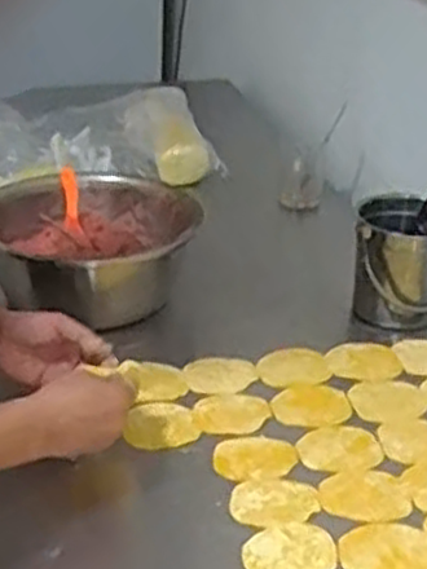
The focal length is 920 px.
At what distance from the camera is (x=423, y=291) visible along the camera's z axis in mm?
1122

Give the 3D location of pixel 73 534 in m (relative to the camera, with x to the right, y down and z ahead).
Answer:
(-0.125, 0.224, 0.805)

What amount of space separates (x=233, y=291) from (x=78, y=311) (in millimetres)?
190

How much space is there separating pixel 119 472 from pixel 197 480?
3.07 inches

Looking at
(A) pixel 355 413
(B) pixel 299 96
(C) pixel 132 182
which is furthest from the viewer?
(B) pixel 299 96

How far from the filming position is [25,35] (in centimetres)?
118.5

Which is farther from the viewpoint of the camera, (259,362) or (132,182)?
(132,182)

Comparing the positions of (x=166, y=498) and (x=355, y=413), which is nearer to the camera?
(x=166, y=498)

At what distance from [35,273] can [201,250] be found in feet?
0.67

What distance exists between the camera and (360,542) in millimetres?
803

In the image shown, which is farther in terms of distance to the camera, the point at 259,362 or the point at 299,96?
the point at 299,96

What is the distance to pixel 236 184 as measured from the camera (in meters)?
1.50

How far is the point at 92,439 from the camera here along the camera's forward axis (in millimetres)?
772

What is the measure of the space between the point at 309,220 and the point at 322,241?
0.04m

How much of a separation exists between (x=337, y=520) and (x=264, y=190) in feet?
2.41

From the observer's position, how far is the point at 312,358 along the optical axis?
3.522 feet

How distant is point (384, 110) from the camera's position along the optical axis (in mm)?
1335

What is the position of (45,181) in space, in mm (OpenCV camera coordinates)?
(-221, -135, 1210)

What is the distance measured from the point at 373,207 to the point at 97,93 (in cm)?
79.4

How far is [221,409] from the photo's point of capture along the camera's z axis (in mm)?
973

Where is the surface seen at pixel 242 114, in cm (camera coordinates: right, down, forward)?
(4.7, -28.7, 159.8)

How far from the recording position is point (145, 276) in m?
1.09

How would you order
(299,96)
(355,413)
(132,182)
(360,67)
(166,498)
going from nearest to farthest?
(166,498) → (355,413) → (132,182) → (360,67) → (299,96)
